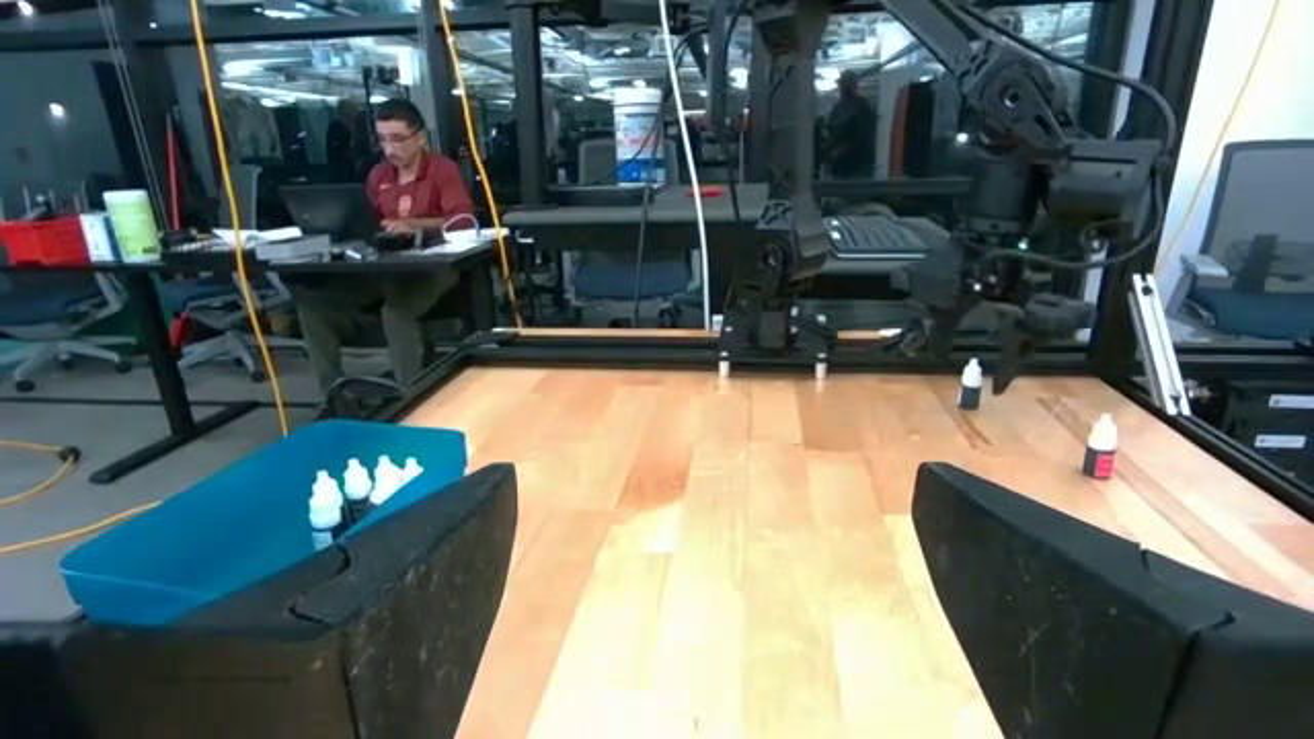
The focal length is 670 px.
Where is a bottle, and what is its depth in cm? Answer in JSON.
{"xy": [1101, 444], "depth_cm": 49.5}
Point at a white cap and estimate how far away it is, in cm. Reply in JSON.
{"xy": [974, 366], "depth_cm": 65.6}
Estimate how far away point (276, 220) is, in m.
2.56
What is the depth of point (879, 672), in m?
0.32
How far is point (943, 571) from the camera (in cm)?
9.7
